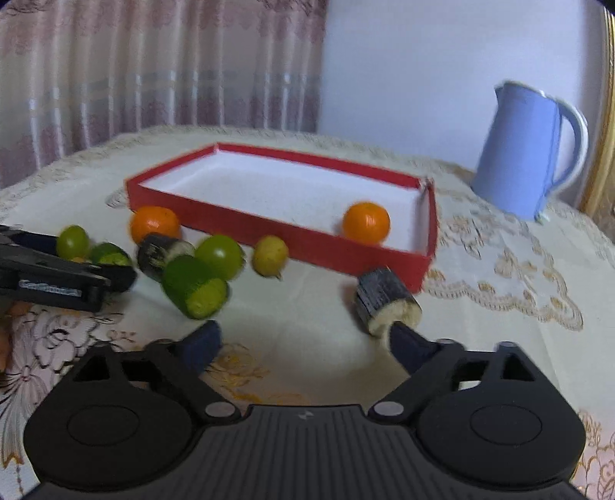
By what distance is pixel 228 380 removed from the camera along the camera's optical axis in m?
0.138

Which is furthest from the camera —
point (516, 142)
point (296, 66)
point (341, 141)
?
point (296, 66)

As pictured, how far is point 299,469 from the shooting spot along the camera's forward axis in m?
0.040

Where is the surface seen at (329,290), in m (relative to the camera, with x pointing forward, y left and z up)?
(0.209, -0.017, -0.025)

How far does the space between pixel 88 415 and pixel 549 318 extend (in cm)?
31.5

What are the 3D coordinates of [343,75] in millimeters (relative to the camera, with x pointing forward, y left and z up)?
(1135, -172, 838)

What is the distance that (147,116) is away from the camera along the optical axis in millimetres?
835

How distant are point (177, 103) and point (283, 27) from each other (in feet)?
1.975

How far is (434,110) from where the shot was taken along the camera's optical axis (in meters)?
0.948

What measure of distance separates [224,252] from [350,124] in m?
1.228

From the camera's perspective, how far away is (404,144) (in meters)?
1.097

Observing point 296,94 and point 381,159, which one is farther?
point 296,94

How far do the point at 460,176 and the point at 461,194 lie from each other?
0.131 m

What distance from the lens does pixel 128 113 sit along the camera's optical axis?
77.7 cm

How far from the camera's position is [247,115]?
108.3cm

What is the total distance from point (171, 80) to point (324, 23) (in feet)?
2.610

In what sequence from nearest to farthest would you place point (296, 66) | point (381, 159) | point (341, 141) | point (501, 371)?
point (501, 371), point (381, 159), point (341, 141), point (296, 66)

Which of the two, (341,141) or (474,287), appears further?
(341,141)

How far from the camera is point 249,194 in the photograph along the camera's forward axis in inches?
13.10

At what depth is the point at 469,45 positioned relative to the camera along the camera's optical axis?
716 millimetres

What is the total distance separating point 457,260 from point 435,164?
403 millimetres

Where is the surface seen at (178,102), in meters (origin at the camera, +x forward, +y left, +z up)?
(0.869, 0.467, 0.564)

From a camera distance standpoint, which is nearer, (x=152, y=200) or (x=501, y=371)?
(x=501, y=371)
